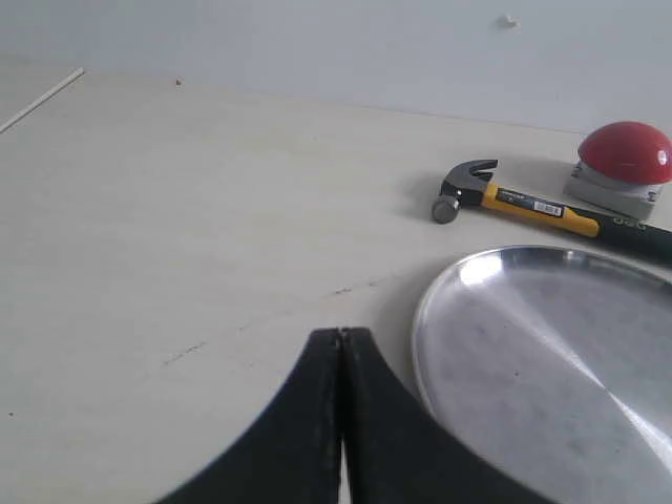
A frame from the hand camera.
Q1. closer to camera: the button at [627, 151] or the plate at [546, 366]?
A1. the plate

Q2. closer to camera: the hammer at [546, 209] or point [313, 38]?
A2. the hammer at [546, 209]

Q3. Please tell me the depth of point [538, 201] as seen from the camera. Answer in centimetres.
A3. about 48.9cm

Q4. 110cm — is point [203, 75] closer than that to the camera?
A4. yes

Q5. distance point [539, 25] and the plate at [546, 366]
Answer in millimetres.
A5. about 441mm

